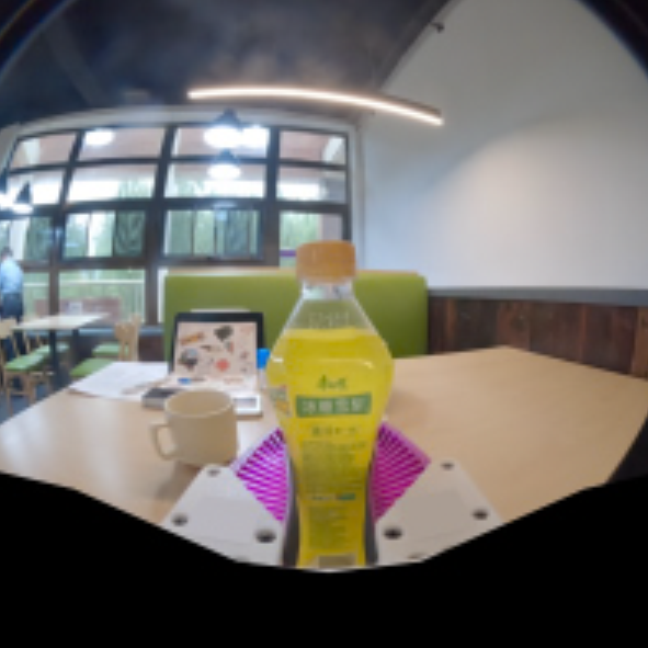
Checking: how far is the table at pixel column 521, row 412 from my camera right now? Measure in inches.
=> approximately 15.2 inches
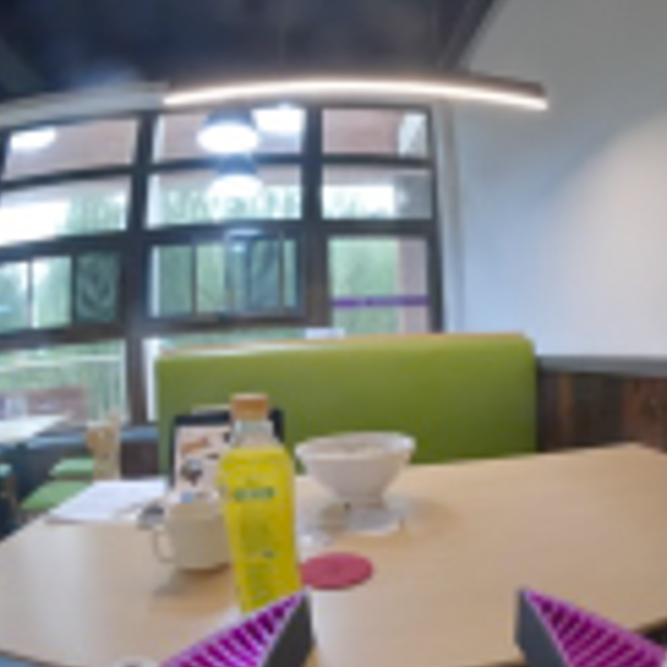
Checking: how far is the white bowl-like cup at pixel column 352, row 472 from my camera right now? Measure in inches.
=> approximately 27.9 inches
